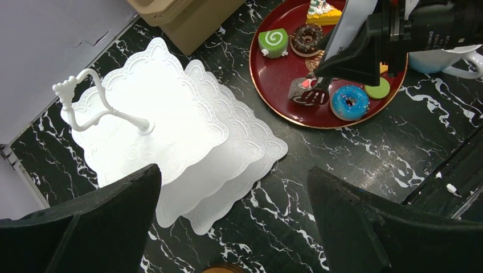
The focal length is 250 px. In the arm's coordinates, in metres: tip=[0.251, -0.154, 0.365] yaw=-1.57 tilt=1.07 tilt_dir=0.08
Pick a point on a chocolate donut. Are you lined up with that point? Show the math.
Chocolate donut: pixel (307, 35)
Going straight down, the gripper lands at: (261, 180)
Offset right in the picture: about 0.101 m
Offset up in the picture: about 0.292 m
Picture right, in the arm's axes = (cos(yaw), sin(yaw)) = (cos(-1.57), sin(-1.57)) = (0.001, -1.000)
Picture up, in the arm's axes = (-sin(yaw), cos(yaw)) = (1.000, 0.001)
Move = offset right * picture right + offset up * picture up = 0.101 * (0.001, -1.000) + 0.292 * (1.000, 0.001) = (0.292, -0.101) m
New position = tip + move = (0.251, -0.154) + (0.292, -0.101) = (0.543, -0.255) m
Length of the move = sqrt(0.292^2 + (-0.101)^2) = 0.309 m
Lined up (within 0.02 m)? 0.309 >= 0.02, so no
